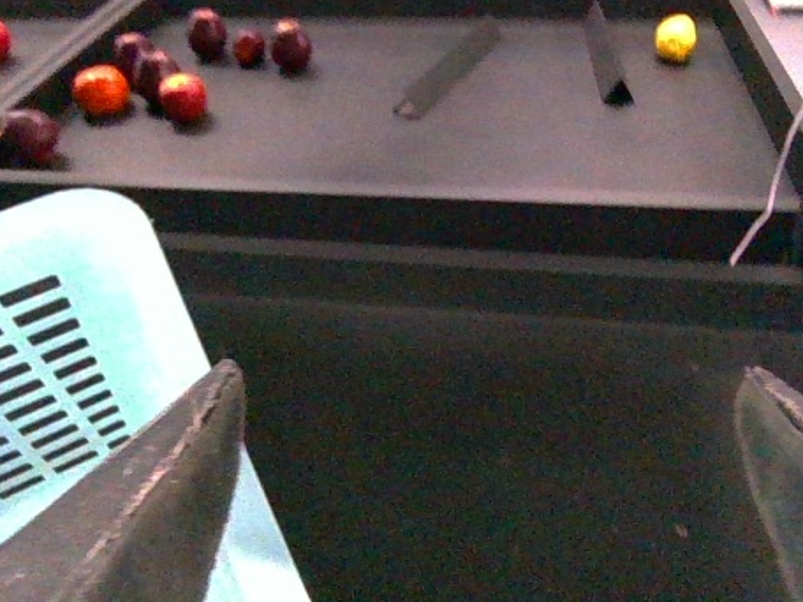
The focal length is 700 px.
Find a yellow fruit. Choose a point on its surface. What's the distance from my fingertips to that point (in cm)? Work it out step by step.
Where the fingertips would meet: pixel (488, 391), depth ~ 10.0 cm
Yellow fruit: pixel (678, 37), depth ~ 118.0 cm
Forward = object depth - fingertip depth = 118.0 - 10.0 = 108.0 cm
Right of the fingertips ~ 40.7 cm
Down from the fingertips ~ -35.4 cm
Straight-line distance = sqrt(forward**2 + right**2 + down**2) = sqrt(108.0**2 + 40.7**2 + (-35.4)**2) = 120.7 cm
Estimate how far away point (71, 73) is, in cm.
118.8
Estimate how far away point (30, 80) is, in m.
1.127
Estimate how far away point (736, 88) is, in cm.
111.9
